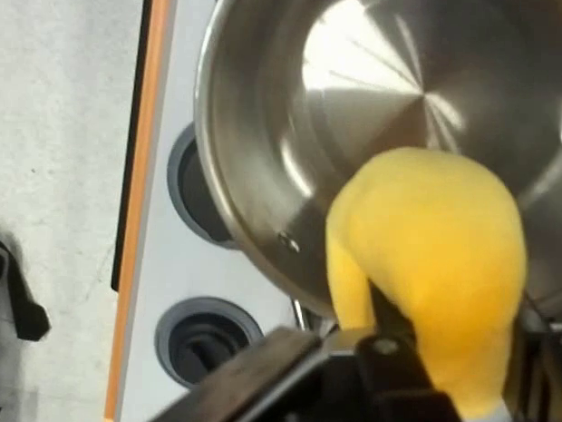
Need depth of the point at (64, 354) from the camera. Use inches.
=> About 40.0 in.
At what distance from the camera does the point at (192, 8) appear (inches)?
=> About 10.1 in.
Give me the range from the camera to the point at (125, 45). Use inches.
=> About 33.3 in.
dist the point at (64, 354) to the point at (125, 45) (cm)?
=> About 46.7 cm.
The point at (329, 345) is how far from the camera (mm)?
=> About 123 mm.
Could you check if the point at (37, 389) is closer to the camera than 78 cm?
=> No.
